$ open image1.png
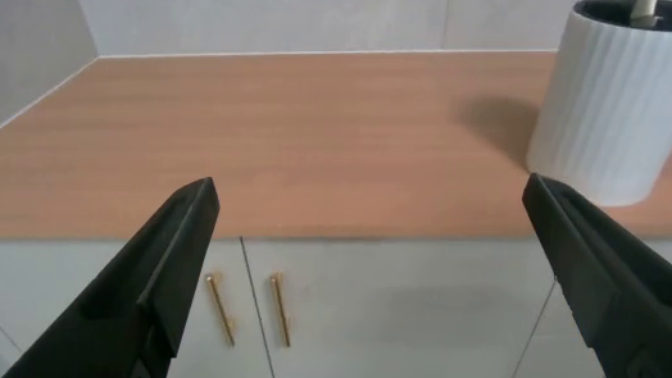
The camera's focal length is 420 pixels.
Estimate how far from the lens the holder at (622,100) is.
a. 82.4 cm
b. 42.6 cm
b.
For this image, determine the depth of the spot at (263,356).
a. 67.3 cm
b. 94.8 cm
a.
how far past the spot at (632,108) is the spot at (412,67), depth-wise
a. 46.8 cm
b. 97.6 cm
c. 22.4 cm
a.
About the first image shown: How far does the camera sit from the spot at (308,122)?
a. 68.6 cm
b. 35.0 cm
a.
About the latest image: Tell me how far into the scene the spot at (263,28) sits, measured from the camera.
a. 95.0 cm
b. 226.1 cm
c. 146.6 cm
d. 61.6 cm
a.
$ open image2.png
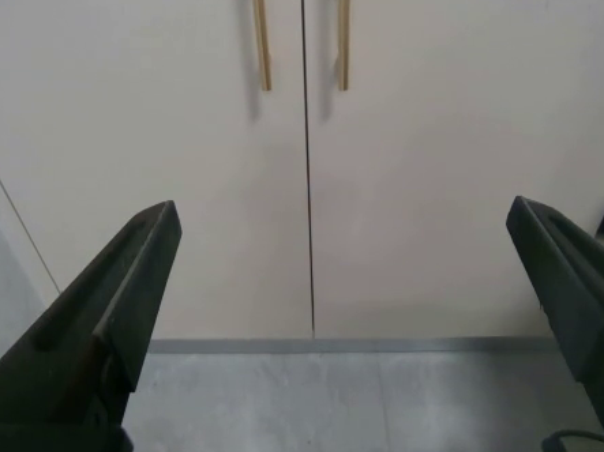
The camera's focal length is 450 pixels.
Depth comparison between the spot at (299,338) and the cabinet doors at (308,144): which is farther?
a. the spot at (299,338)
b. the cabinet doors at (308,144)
a.
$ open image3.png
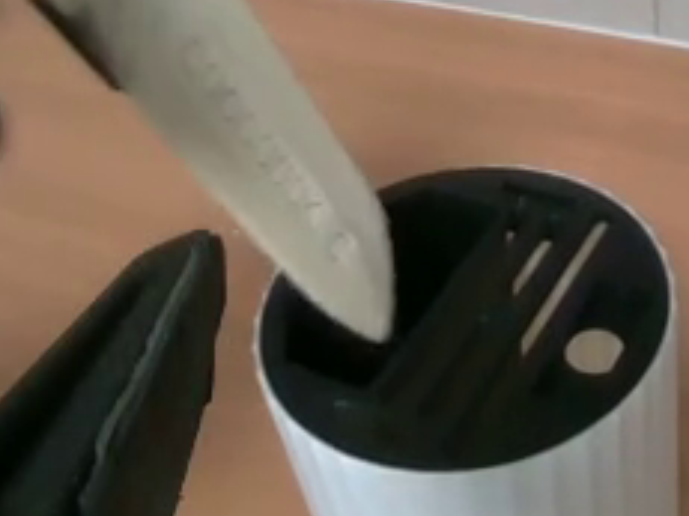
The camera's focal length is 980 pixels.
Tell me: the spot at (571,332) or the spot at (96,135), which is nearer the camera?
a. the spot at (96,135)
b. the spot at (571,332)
b.
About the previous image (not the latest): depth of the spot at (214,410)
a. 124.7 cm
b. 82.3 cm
b.
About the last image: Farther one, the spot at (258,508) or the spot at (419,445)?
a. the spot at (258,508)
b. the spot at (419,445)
a.
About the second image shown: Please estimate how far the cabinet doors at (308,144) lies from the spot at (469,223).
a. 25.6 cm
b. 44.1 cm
a.
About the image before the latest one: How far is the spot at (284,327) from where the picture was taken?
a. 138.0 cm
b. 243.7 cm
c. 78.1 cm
c.
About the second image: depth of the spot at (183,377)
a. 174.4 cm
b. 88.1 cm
b.
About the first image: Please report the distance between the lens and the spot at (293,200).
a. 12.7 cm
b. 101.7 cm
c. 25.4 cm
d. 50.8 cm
d.
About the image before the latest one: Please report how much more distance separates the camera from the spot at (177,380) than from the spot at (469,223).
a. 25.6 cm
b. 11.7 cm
a.
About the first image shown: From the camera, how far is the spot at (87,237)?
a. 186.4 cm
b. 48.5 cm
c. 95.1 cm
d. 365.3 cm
b.
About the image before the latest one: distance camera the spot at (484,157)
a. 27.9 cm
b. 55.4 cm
b.
